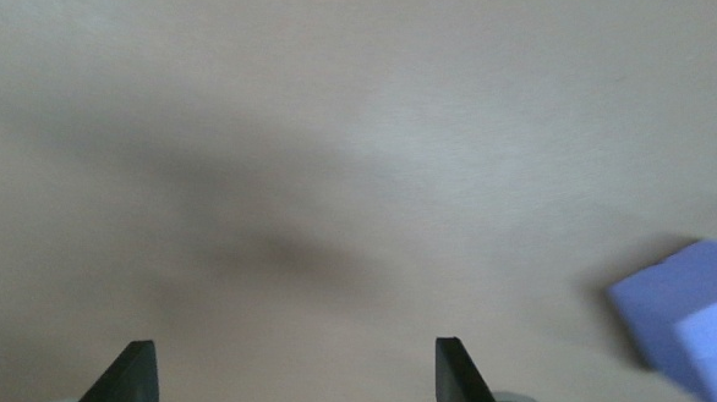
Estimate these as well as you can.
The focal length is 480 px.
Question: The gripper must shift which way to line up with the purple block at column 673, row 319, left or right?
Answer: Right

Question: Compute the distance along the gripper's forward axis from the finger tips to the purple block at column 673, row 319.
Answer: 0.056 m

